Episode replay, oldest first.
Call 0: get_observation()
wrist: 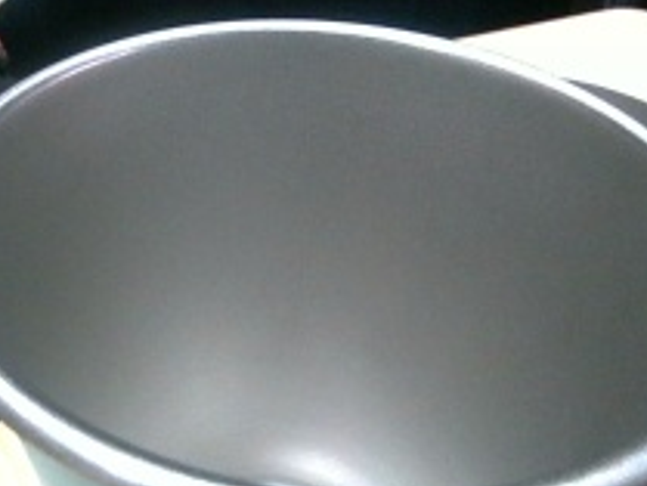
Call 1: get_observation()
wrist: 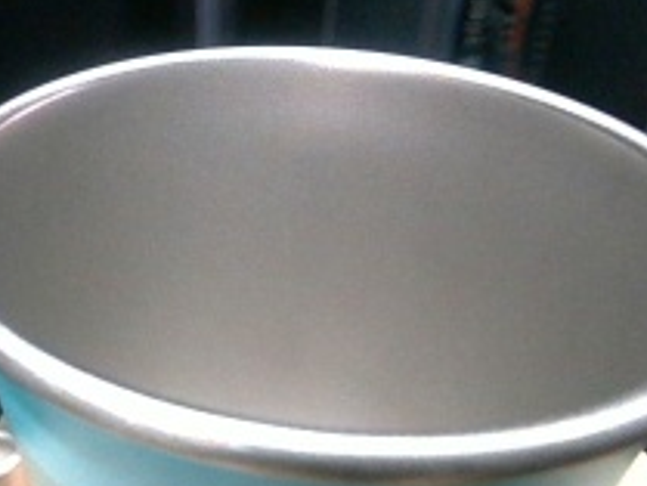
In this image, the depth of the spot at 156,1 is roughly 1.389 m.
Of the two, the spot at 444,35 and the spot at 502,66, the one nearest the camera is the spot at 444,35.
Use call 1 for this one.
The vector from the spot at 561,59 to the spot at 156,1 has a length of 1.046 m.
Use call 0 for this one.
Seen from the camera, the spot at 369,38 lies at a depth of 0.111 m.
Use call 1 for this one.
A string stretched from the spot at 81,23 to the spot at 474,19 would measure 1.164 m.
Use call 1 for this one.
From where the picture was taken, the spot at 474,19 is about 1.968 m away.
